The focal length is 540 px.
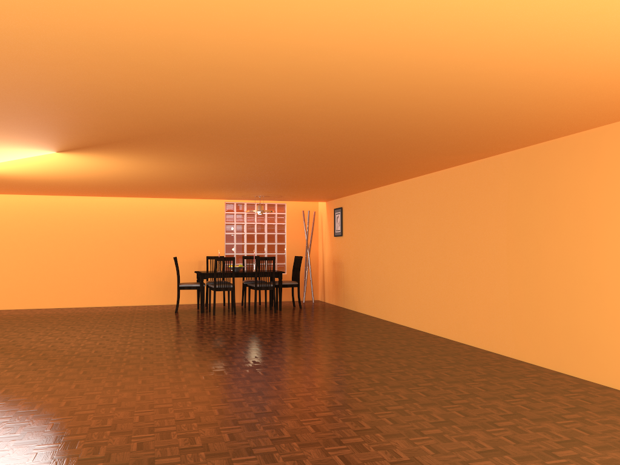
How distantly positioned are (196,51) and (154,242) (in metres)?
6.96

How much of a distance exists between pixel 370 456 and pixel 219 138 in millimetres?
2482

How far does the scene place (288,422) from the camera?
9.15 feet

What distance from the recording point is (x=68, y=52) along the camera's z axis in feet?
7.28

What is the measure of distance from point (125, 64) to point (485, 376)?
3.07 m

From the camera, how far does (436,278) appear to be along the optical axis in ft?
18.5

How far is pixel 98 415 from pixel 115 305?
5.99m

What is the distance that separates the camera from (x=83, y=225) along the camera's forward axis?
27.9 feet

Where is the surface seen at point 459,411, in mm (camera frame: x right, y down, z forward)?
(831, 993, 2979)

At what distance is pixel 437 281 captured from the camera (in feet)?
18.4

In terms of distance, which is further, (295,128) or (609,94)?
(295,128)

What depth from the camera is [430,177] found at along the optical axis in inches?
226

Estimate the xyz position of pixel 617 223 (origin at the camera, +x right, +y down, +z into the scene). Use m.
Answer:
(1.97, -0.06, 3.44)

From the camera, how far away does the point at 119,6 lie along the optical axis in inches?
70.9

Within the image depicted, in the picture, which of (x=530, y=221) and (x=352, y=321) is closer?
(x=530, y=221)

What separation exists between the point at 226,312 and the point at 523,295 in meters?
4.57

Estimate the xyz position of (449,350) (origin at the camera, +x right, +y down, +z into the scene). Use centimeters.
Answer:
(124, 105, 476)

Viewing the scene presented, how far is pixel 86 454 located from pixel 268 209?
7.14m

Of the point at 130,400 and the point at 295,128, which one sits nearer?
the point at 130,400

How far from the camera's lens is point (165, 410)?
9.89ft

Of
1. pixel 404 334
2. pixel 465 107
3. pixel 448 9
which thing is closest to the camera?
pixel 448 9

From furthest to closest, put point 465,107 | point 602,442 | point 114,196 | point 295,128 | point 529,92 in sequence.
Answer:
point 114,196 > point 295,128 > point 465,107 > point 529,92 > point 602,442

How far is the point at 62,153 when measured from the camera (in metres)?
4.52
